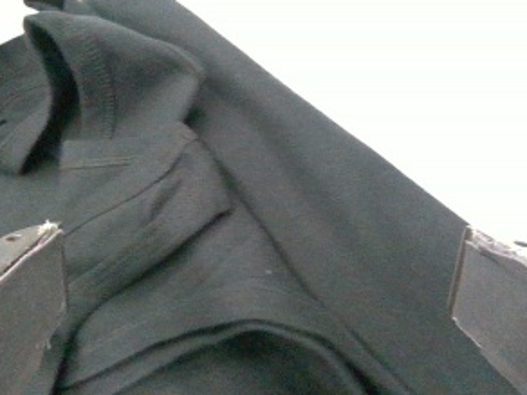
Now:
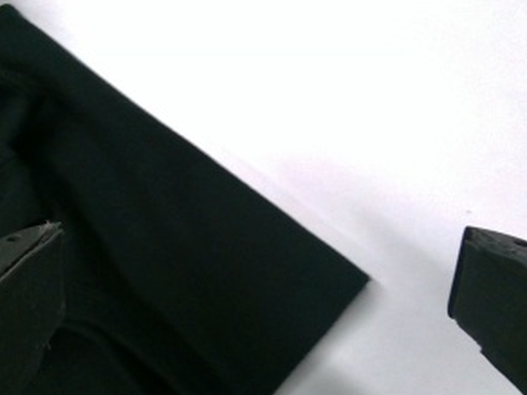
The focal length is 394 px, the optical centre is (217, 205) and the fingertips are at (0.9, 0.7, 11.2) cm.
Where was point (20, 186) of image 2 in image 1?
[208, 172]
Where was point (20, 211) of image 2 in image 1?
[209, 199]
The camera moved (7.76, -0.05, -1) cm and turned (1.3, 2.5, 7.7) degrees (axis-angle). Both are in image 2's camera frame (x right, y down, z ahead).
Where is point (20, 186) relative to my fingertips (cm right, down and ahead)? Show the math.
In image 1: (208, 172)
Lens distortion: small
Corrected for the turn = (208, 172) rotated by (-1.3, -2.5, -7.7) degrees = (187, 184)
Disparity in x = 187 - 20 = 167 px
Pixels from centre = 187 - 217 = -30 px
Depth = (focal length * move right - pixels from centre * move ahead) / disparity = (394 * 7.76 - (-30) * (-1)) / 167 = (3057.44 - 30) / 167 = 3027.44 / 167 = 18.1 cm
Right of the camera = (x - centre x) * depth / focal length = (20 - 217) * 18.1 / 394 = -9.1 cm
Down from the camera = (y - centre y) * depth / focal length = (186 - 205) * 18.1 / 394 = -0.9 cm
From the fingertips = (right, down, depth) - fingertips = (-9.1, -0.9, 18.1) - (0.9, 0.7, 11.2) = (-10.0, -1.6, 6.9) cm
Is that point where the fingertips would close? no
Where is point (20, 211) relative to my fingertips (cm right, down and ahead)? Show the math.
In image 1: (209, 199)
Lens distortion: small
Corrected for the turn = (209, 199) rotated by (-1.3, -2.5, -7.7) degrees = (192, 210)
Disparity in x = 192 - 20 = 172 px
Pixels from centre = 192 - 217 = -25 px
Depth = (focal length * move right - pixels from centre * move ahead) / disparity = (394 * 7.76 - (-25) * (-1)) / 172 = (3057.44 - 25) / 172 = 3032.44 / 172 = 17.6 cm
Right of the camera = (x - centre x) * depth / focal length = (20 - 217) * 17.6 / 394 = -8.8 cm
Down from the camera = (y - centre y) * depth / focal length = (211 - 205) * 17.6 / 394 = 0.3 cm
From the fingertips = (right, down, depth) - fingertips = (-8.8, 0.3, 17.6) - (0.9, 0.7, 11.2) = (-9.7, -0.4, 6.4) cm
Is that point where the fingertips would close? no
